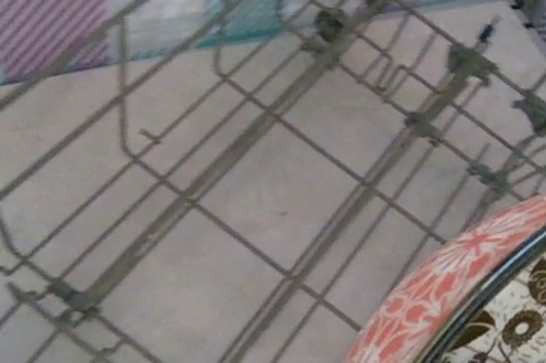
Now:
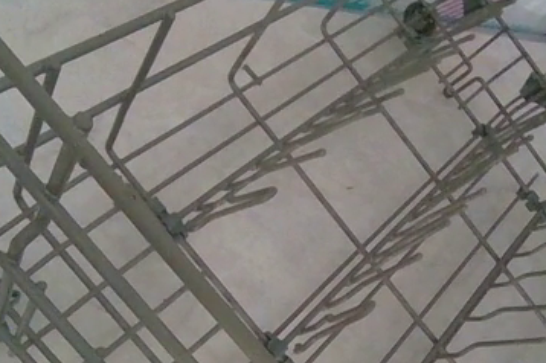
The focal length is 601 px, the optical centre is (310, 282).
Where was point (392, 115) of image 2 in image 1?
[306, 132]
